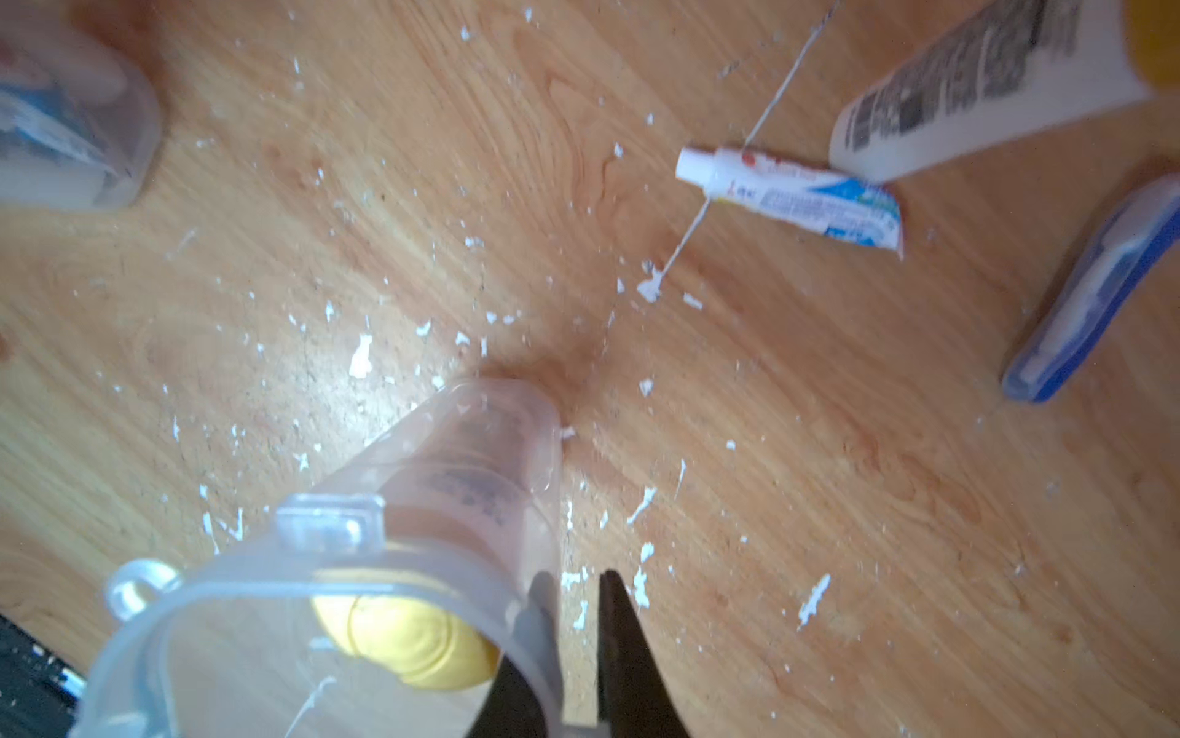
Q: How long is the white-blue toothpaste tube in reality? [mm]
A: 94
Q: What is the direct line distance between the white-blue toothpaste tube at (829, 203) and the small bottle at (1042, 63)? [mm]
A: 73
